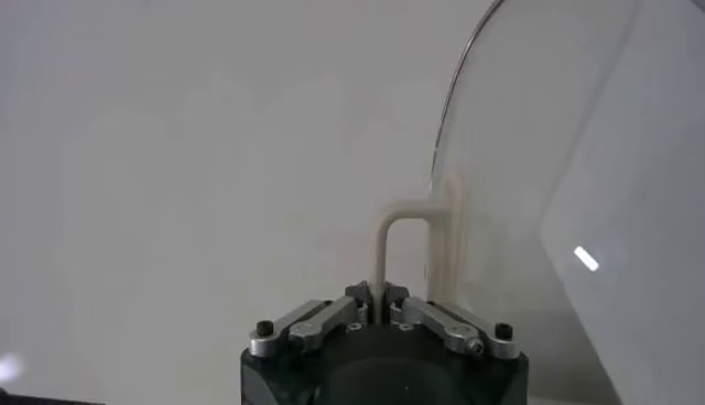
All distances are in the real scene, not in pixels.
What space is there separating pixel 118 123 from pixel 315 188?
0.318 meters

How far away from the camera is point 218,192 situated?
1.930 ft

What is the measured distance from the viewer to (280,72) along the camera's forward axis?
1.633 feet

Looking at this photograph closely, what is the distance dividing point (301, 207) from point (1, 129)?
49.7 cm

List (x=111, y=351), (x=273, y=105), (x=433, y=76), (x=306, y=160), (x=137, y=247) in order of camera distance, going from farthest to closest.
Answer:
(x=111, y=351) > (x=137, y=247) > (x=306, y=160) > (x=273, y=105) > (x=433, y=76)

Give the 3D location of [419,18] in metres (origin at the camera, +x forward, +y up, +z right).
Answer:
(0.446, 0.230, 0.080)

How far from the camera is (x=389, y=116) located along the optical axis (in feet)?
1.722

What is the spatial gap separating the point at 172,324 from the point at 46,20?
506 mm

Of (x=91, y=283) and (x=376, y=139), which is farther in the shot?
(x=91, y=283)

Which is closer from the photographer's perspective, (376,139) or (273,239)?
(376,139)

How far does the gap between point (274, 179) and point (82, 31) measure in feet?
1.096

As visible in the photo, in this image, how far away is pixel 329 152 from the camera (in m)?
0.562

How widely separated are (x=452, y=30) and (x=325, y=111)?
7.84 inches

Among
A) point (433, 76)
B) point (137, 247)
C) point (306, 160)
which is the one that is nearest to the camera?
point (433, 76)

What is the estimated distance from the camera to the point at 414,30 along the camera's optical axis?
1.492 feet

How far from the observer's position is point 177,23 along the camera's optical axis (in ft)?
1.565

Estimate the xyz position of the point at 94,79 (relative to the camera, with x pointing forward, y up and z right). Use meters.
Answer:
(0.530, 0.184, -0.384)

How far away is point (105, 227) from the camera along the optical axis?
2.044 feet

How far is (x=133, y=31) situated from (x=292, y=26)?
0.224 m

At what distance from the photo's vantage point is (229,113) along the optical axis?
54.0 cm

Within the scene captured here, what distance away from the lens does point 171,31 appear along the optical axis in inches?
19.03

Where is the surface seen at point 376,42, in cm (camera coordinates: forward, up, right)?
(46.6, 20.8, 2.8)
